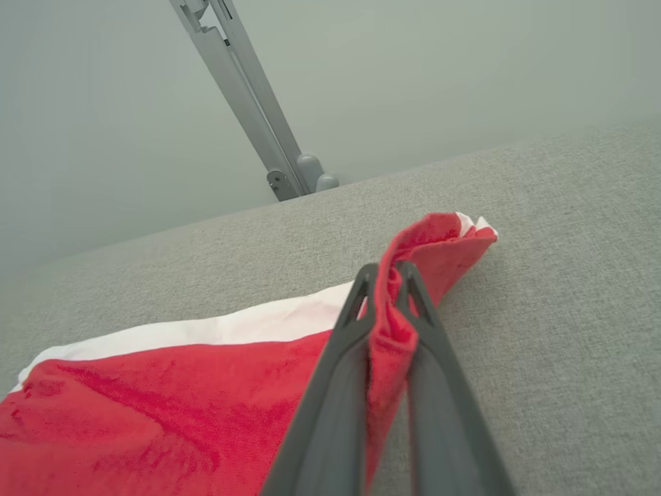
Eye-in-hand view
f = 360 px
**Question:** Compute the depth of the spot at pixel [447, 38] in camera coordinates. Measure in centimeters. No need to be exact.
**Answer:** 50 cm

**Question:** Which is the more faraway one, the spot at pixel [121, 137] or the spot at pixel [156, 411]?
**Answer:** the spot at pixel [121, 137]

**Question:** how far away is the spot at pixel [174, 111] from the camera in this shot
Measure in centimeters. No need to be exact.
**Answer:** 59 cm

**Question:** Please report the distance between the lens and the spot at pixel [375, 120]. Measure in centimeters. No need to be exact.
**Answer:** 60 cm

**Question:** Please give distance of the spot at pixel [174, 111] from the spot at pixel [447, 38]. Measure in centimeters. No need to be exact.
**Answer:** 44 cm

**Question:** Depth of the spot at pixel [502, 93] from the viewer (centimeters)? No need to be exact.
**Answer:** 55 cm

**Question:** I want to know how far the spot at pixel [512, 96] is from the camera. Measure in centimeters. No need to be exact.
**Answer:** 55 cm

